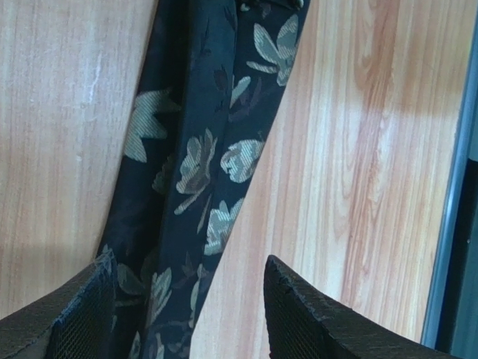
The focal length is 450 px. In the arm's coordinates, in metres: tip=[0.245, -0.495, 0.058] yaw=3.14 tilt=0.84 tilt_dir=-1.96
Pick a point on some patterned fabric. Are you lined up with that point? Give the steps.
Patterned fabric: at (232, 3)
Spot straight below the gripper: (162, 249)
Gap right in the image: about 0.030 m
Gap up in the image: about 0.095 m
Image right, in the arm's axes = (cos(yaw), sin(yaw)) = (cos(3.14), sin(3.14)) = (-1.000, 0.002)
Image up, in the arm's axes = (-sin(yaw), cos(yaw)) = (-0.002, -1.000)
Move = gap right * image right + gap up * image up = 0.030 * (-1.000, 0.002) + 0.095 * (-0.002, -1.000) = (-0.030, -0.095) m
New position = tip + move = (0.245, -0.495) + (-0.030, -0.095) = (0.215, -0.590) m
Distance to move = sqrt((-0.030)^2 + (-0.095)^2) = 0.100 m
Lined up (within 0.02 m)? 0.100 >= 0.02, so no
